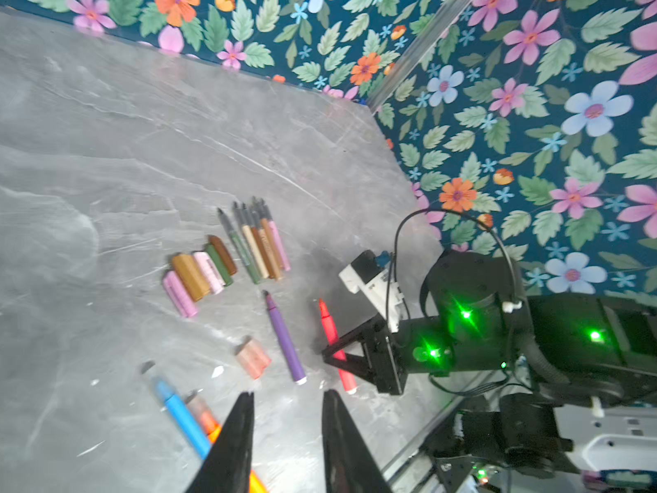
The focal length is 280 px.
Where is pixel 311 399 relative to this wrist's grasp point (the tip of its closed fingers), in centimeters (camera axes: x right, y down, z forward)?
(-1.1, 14.1, 27.4)

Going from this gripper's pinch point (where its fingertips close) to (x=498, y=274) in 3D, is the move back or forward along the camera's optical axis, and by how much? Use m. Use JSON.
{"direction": "forward", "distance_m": 0.162}

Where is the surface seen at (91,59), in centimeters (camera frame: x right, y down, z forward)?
(-36.2, -26.9, 37.5)

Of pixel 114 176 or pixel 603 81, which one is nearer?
pixel 114 176

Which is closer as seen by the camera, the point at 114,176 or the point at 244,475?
the point at 244,475

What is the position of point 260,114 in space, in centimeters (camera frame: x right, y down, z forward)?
(-14.5, -25.5, 55.4)

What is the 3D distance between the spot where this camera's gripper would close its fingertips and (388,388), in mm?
251

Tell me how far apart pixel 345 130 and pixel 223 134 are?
1.157 feet

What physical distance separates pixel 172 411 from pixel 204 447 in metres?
0.047

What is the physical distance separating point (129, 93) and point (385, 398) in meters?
0.598

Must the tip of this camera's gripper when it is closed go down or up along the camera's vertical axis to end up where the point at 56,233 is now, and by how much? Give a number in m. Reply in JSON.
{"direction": "up", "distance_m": 0.066}

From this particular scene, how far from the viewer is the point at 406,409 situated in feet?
1.503

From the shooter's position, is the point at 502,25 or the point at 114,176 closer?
the point at 114,176

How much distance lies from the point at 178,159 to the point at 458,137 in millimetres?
685

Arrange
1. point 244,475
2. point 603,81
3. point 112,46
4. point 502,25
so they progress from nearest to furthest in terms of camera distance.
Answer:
point 244,475 < point 112,46 < point 603,81 < point 502,25

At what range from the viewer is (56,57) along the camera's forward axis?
34.3cm

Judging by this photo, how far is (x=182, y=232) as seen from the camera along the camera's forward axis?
0.350 metres

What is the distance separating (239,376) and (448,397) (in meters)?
0.396

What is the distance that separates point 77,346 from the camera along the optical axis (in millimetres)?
238

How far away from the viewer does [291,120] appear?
0.610 m

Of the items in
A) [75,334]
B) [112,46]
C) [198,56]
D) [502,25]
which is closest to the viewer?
[75,334]

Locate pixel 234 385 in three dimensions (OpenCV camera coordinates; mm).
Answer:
(-114, 155, 313)

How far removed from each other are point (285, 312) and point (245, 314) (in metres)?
0.061

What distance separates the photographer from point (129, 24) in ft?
1.428

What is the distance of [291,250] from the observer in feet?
1.479

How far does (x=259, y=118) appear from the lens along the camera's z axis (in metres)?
0.545

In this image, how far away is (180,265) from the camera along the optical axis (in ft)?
1.041
